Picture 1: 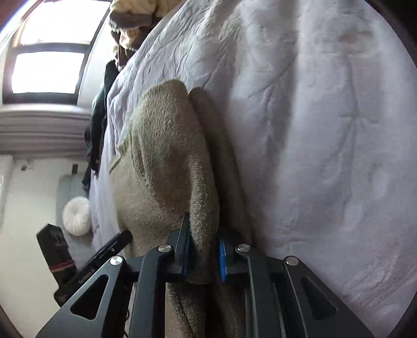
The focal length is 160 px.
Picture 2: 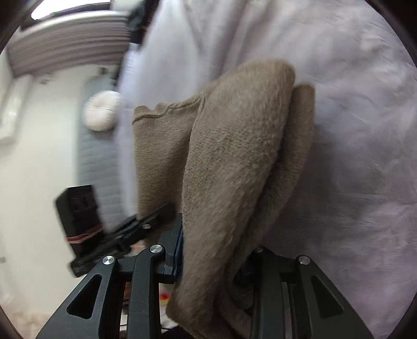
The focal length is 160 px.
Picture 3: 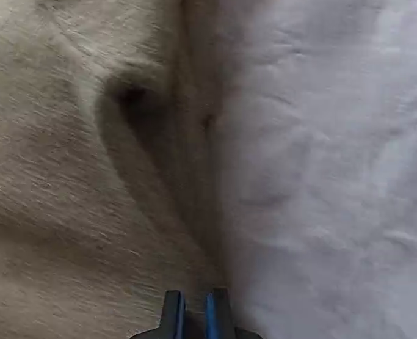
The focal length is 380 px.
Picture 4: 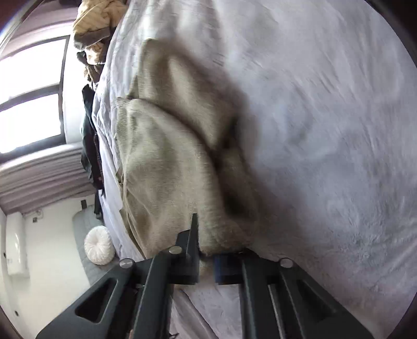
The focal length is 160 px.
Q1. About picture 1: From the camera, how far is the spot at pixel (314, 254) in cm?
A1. 6.5 cm

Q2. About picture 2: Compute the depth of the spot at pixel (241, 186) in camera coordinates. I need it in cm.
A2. 6.2 cm

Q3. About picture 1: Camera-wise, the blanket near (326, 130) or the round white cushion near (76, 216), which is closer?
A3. the blanket

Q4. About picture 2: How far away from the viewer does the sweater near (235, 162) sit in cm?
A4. 6.5 cm

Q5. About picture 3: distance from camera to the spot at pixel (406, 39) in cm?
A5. 12.3 cm

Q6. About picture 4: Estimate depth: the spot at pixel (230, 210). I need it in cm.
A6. 9.9 cm

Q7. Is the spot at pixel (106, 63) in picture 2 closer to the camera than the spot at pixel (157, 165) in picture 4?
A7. no

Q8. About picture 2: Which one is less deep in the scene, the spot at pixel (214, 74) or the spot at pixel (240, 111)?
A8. the spot at pixel (240, 111)

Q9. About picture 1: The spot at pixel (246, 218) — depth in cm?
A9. 10.3 cm

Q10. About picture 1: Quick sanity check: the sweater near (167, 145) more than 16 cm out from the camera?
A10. no

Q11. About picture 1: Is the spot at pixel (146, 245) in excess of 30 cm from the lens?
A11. no

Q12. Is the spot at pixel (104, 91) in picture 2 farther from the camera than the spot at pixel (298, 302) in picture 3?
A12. yes

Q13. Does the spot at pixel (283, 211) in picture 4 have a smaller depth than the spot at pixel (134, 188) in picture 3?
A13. yes

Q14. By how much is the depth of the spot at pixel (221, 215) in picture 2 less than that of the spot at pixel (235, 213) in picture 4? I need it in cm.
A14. 3.3 cm

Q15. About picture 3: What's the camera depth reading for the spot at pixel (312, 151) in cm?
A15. 13.4 cm

